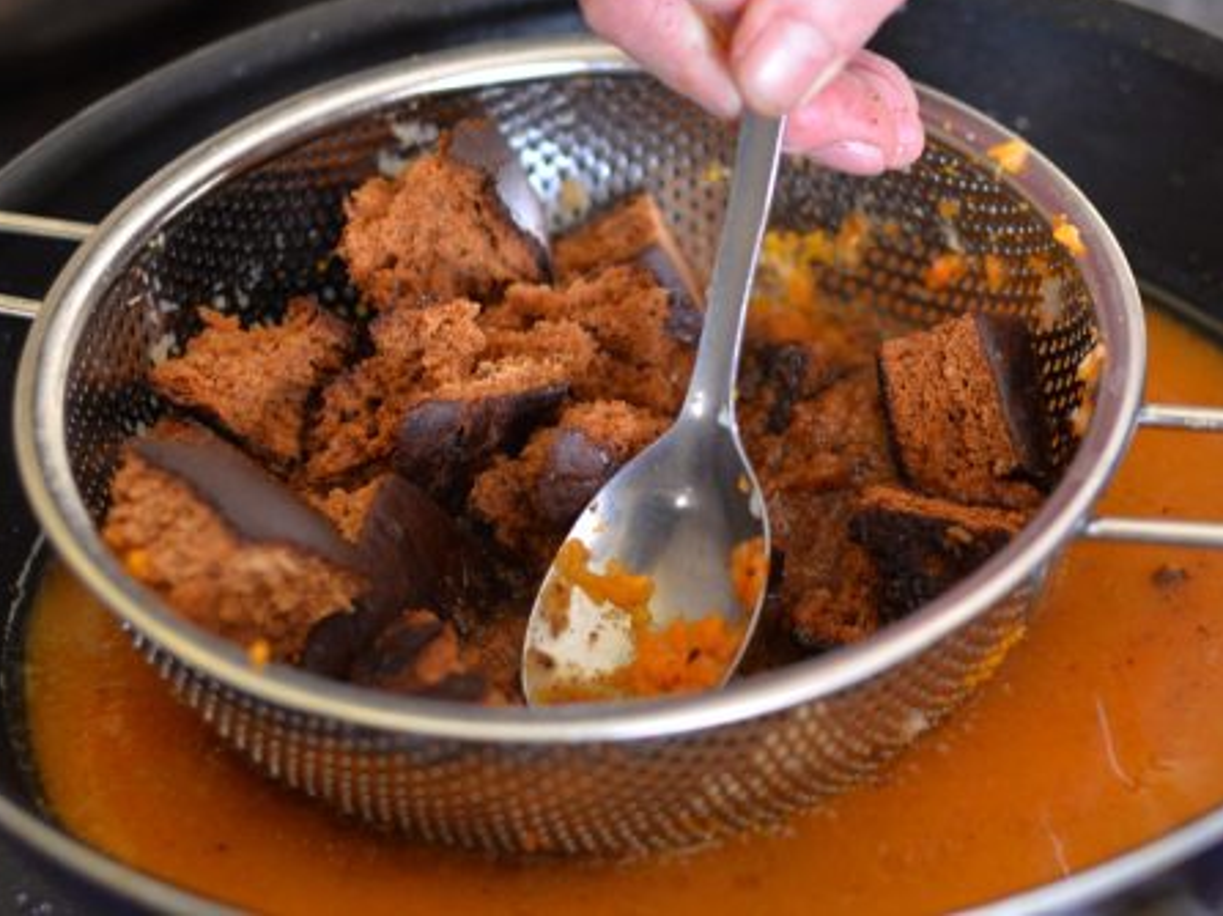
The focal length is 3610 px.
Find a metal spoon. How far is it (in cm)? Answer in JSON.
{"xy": [700, 453], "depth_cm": 65.4}
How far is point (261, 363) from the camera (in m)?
0.667
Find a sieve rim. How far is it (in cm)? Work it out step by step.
Position in the image: (558, 719)
Endpoints: (15, 407), (1125, 448)
Apparent size = √((1125 − 15)² + (448 − 407)²) = 1111 px
True size ≈ 18.6 cm
Distance from the camera = focal length × true size / apparent size = 3610 × 18.6 / 1111 = 60.4 cm
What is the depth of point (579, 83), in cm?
72.0
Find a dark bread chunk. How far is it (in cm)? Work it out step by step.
Position in the image: (434, 377)
Endpoints: (308, 448), (579, 327)
Apparent size = √((579 − 308)² + (448 − 327)²) = 297 px
True size ≈ 5.5 cm
Distance from the camera = focal length × true size / apparent size = 3610 × 5.5 / 297 = 66.9 cm
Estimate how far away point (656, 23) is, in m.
0.630
